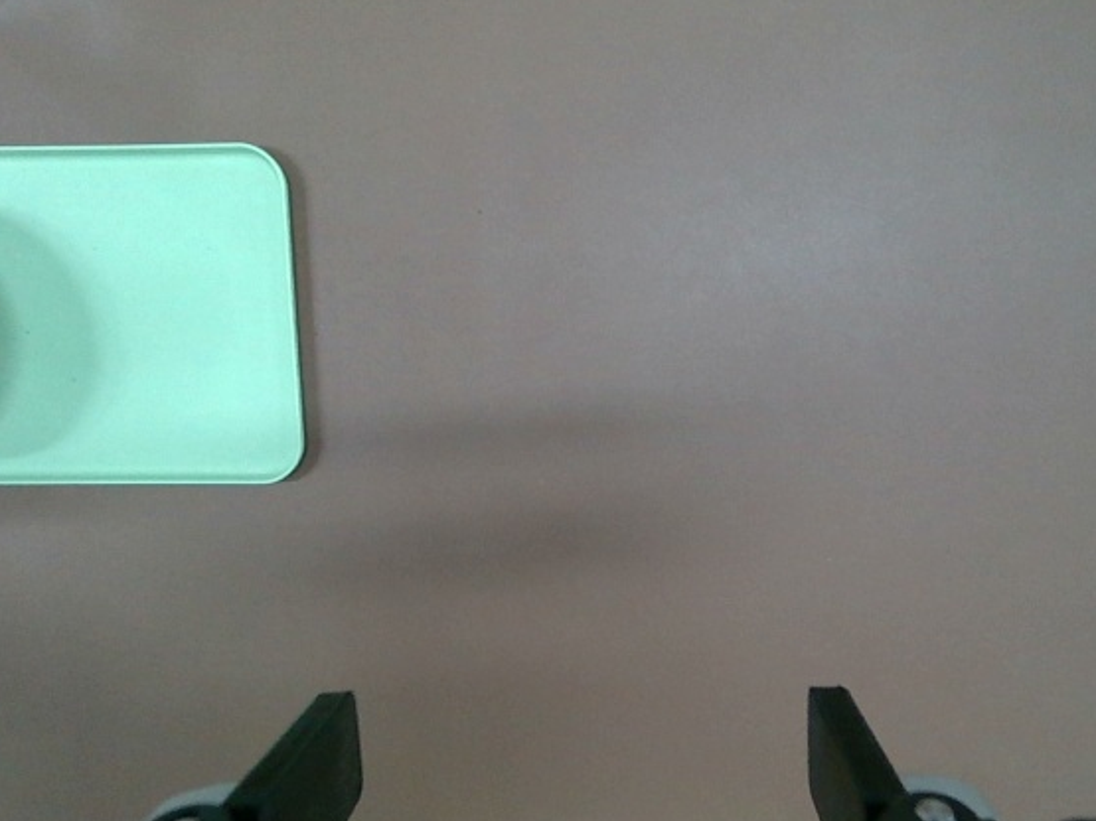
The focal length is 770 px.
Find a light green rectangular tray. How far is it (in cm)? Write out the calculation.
Location: (149, 368)
Edge pixels: (151, 147), (151, 482)
Size in pixels = 482 − 147 = 335 px
Actual size ≈ 26.6 cm
Depth = focal length × actual size / size in pixels = 770 × 26.6 / 335 = 61.1 cm
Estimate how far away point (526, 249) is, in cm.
58.9
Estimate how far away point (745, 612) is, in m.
0.62
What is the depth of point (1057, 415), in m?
0.59
